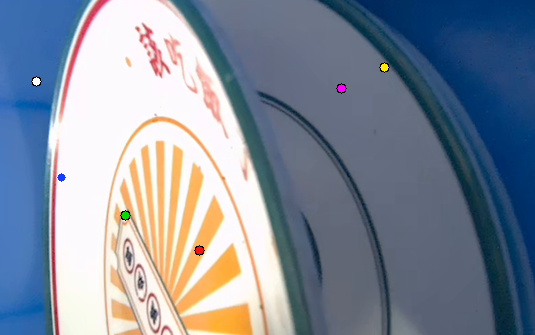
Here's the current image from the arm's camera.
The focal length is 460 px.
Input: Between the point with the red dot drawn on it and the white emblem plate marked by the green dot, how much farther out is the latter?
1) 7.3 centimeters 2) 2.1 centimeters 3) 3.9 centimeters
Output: 3) 3.9 centimeters
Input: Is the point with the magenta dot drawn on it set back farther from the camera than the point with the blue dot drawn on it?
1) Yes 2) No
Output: 2) No
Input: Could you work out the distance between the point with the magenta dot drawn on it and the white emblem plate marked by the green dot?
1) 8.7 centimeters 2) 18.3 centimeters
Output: 1) 8.7 centimeters
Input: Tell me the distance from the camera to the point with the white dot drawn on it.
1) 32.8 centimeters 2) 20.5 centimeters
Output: 2) 20.5 centimeters
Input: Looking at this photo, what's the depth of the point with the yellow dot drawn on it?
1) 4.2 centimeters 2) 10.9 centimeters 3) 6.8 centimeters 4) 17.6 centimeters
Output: 2) 10.9 centimeters
